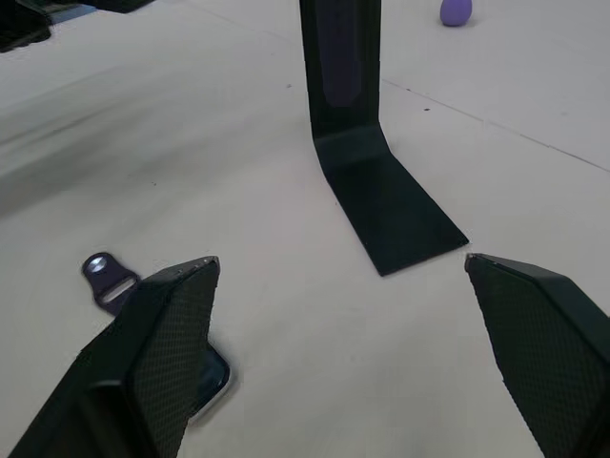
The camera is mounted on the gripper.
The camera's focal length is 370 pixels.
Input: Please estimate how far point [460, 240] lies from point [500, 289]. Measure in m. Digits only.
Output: 0.127
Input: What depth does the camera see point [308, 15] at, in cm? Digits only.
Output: 19.8
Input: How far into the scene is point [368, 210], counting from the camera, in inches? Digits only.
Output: 9.1
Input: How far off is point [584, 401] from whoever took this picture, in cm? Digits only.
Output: 6.1
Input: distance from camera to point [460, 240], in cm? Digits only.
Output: 20.7
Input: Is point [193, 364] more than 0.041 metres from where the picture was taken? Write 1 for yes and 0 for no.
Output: 1
